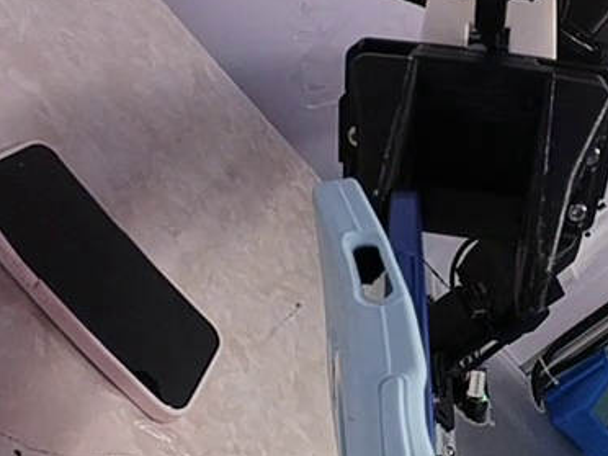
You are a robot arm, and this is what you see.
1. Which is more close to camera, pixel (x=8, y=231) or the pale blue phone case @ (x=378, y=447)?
The pale blue phone case @ (x=378, y=447).
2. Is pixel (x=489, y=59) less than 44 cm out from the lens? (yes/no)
Yes.
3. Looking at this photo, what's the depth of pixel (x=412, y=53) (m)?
About 0.188 m.
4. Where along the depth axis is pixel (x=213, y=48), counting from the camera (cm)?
About 68.7 cm.
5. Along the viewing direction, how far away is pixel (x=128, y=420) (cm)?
About 24.1 cm.
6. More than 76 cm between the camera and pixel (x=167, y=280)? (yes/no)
No.
